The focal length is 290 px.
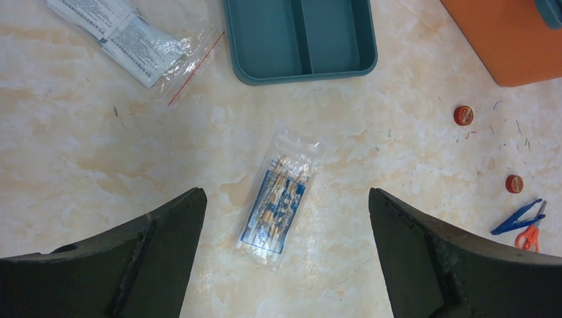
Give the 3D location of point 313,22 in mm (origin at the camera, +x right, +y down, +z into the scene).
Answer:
(30, -149, 310)

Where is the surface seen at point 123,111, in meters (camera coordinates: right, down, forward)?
(-0.145, -0.042, 0.254)

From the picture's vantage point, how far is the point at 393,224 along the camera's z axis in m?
0.115

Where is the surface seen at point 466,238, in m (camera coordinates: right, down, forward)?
(0.052, 0.023, 0.082)

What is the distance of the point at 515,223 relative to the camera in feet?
1.322

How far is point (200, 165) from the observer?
0.900 ft

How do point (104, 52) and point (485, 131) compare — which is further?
point (485, 131)

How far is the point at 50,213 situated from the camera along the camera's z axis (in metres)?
0.236

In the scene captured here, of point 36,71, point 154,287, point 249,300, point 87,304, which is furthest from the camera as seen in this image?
point 249,300

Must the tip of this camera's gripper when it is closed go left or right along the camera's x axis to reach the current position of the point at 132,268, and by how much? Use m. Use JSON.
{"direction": "left", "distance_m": 0.043}

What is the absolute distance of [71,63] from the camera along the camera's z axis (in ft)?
0.793

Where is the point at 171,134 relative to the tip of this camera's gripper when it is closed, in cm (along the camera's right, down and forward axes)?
(-10.7, -4.2, 11.7)

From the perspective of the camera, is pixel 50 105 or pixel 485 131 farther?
pixel 485 131

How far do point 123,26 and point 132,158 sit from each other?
4.49 inches

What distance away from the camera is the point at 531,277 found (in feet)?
0.165

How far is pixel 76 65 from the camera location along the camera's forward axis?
243mm

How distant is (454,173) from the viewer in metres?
0.372

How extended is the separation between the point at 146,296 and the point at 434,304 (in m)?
0.087

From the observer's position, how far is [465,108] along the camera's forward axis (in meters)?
0.370

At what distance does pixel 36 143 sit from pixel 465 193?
0.473m

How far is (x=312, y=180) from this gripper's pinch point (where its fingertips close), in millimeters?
163

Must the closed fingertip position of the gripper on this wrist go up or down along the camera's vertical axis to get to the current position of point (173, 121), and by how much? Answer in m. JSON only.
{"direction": "up", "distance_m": 0.054}

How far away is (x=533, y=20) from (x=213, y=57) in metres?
0.342

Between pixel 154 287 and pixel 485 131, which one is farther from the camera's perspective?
pixel 485 131

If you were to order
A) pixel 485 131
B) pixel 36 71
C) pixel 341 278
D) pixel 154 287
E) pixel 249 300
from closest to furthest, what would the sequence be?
pixel 154 287, pixel 36 71, pixel 249 300, pixel 341 278, pixel 485 131

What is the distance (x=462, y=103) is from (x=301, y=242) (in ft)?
0.932
